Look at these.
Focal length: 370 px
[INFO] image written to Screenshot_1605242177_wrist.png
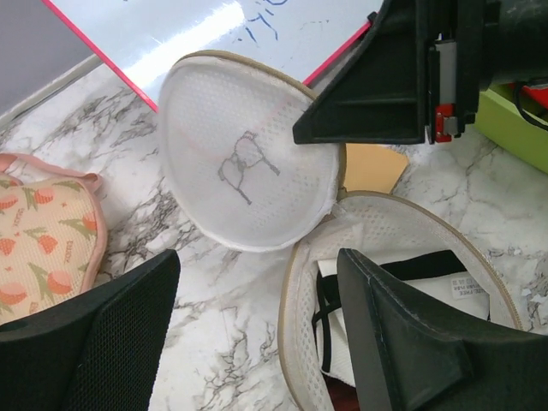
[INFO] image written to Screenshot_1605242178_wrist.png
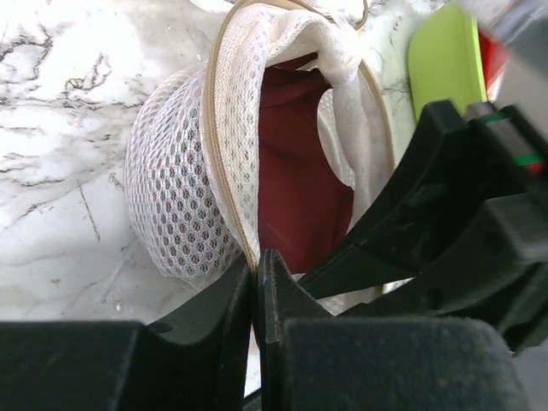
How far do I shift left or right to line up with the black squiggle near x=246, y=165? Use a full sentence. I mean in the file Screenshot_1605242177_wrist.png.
The left/right displacement of the black squiggle near x=246, y=165 relative to the tool tip is 1.3cm to the left.
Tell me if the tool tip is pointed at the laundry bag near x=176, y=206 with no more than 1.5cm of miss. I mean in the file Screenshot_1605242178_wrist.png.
No
